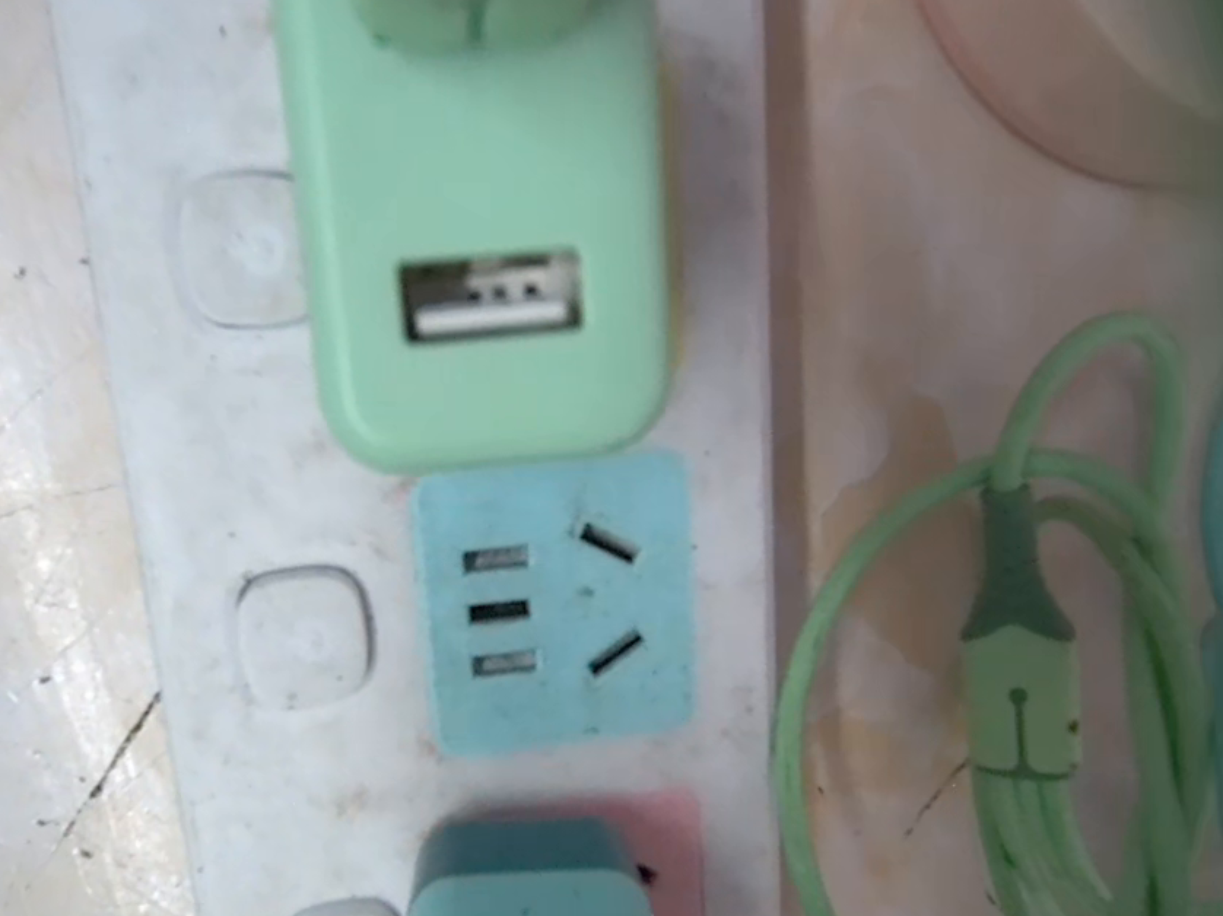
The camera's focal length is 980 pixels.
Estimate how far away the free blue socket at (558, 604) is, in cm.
12.4
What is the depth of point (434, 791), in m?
0.125
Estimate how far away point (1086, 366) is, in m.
0.155
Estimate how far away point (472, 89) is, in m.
0.060
